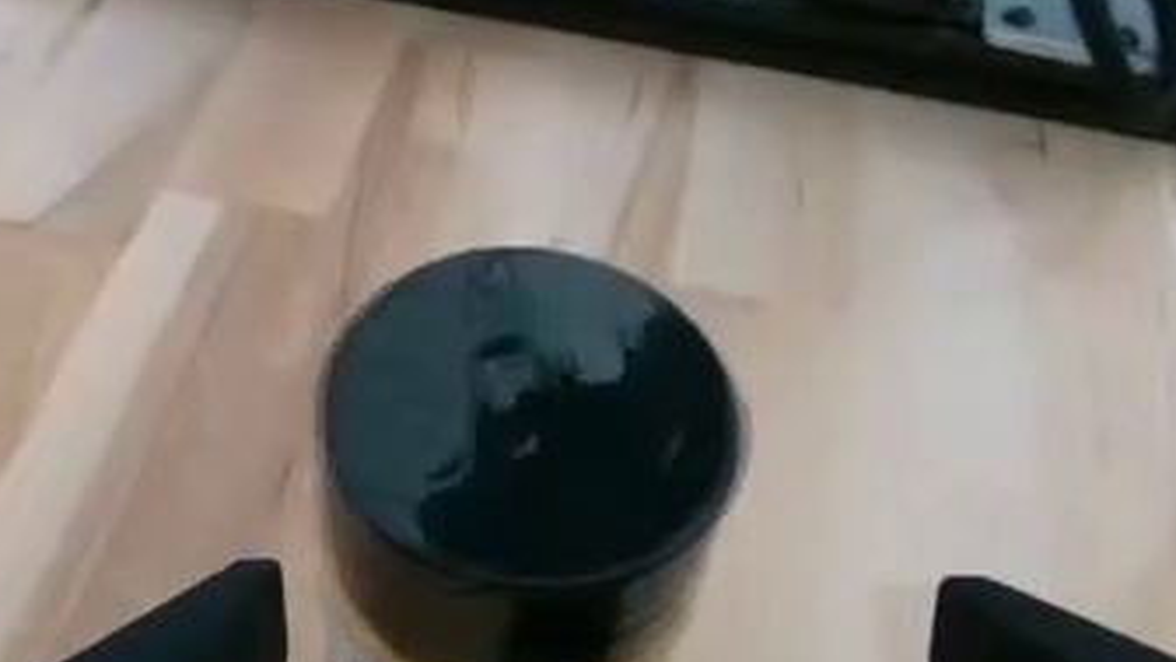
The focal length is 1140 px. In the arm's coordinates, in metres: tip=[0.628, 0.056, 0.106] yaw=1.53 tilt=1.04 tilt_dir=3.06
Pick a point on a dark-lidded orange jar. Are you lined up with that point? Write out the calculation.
Dark-lidded orange jar: at (530, 418)
Where the gripper would land if lowered vertically: (615, 634)
Error right in the picture ≈ -0.009 m
Error up in the picture ≈ 0.019 m
Picture right, in the arm's axes = (cos(yaw), sin(yaw)) = (cos(1.53), sin(1.53)) = (0.041, 0.999)
Picture up, in the arm's axes = (-sin(yaw), cos(yaw)) = (-0.999, 0.041)
Move = error right × picture right + error up × picture up = -0.009 × (0.041, 0.999) + 0.019 × (-0.999, 0.041) = (-0.019, -0.008) m
New position = tip + move = (0.628, 0.056) + (-0.019, -0.008) = (0.609, 0.048) m
Distance to move = √((-0.019)² + (-0.008)²) = 0.021 m
Lined up (within 0.02 m)? 0.021 ≥ 0.02, so no
